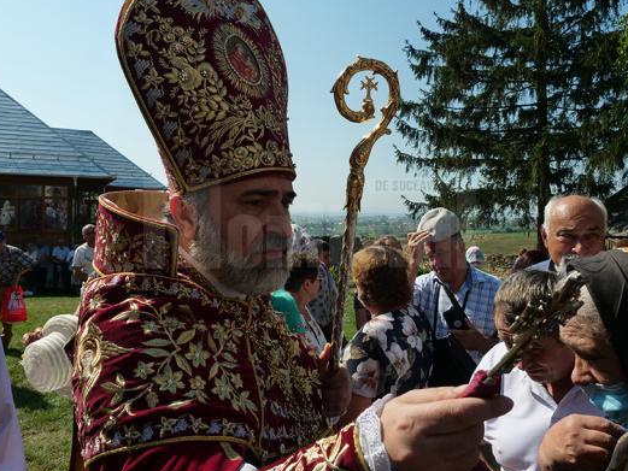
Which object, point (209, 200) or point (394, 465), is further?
point (209, 200)

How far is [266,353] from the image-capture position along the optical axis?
2.04 metres

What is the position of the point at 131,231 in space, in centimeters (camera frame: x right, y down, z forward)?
(-52, -1, 187)

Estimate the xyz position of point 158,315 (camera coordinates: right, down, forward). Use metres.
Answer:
(-0.41, 0.21, 1.72)

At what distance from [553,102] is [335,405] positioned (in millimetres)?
26796

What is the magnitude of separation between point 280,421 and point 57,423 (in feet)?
18.9

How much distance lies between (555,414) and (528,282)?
49 cm

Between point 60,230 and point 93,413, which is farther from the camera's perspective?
point 60,230

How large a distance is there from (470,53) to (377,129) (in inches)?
1038

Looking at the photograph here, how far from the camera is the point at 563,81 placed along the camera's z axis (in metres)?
26.1

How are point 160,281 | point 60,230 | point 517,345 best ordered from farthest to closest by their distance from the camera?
1. point 60,230
2. point 160,281
3. point 517,345

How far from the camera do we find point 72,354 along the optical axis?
2258 millimetres

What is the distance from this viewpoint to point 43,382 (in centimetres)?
230

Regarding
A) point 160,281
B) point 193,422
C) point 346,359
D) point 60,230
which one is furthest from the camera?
point 60,230

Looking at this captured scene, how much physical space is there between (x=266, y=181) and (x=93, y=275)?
24.9 inches

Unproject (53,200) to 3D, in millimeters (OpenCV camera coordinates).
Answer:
(-10082, -1354, 25026)

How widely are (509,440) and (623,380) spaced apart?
2.82ft

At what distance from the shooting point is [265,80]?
227 cm

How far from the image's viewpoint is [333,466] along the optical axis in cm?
119

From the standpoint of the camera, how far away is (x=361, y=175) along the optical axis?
86.3 inches

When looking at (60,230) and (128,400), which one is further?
(60,230)

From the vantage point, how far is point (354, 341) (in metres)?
3.61

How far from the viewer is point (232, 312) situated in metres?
1.98
